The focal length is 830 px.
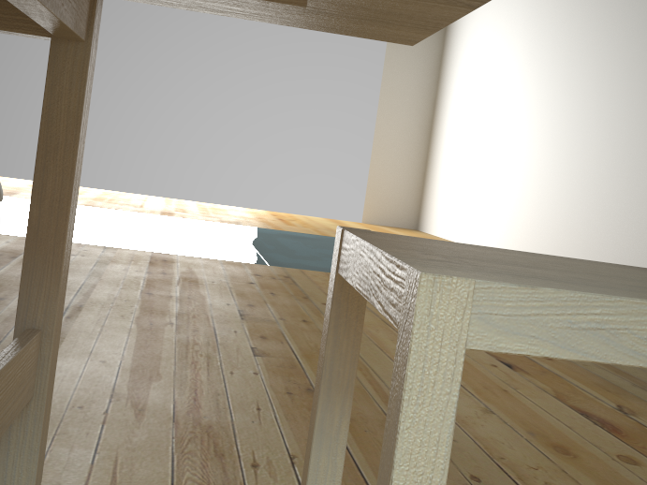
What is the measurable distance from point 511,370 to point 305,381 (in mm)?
759

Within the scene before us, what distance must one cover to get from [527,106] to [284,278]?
3.88 metres

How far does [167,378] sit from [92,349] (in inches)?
10.6

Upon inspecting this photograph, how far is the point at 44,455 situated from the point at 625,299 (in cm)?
90

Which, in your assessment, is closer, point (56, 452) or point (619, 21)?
point (56, 452)

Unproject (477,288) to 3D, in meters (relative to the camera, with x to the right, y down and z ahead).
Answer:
(0.11, 0.03, 0.58)

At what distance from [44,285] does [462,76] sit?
26.0ft

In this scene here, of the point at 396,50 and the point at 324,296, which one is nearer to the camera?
the point at 324,296

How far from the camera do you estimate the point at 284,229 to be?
674cm

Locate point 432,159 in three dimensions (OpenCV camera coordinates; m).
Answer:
(1.22, -0.93, 9.30)

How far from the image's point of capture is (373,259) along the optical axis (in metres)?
0.75

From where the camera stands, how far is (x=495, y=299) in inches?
23.1

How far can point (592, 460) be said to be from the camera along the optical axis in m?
1.70

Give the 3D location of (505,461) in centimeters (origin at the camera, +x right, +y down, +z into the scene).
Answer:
(35, 42, 161)

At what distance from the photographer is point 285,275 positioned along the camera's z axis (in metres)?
3.88

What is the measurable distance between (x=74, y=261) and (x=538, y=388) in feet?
6.49

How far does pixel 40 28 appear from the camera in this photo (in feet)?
3.62

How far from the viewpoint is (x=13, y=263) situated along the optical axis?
3131 millimetres

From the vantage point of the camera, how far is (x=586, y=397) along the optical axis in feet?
7.38

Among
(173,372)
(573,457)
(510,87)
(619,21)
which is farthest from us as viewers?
(510,87)

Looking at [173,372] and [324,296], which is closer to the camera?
[173,372]

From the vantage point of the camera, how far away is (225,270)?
149 inches

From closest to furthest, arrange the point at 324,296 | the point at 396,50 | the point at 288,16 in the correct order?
the point at 288,16 → the point at 324,296 → the point at 396,50
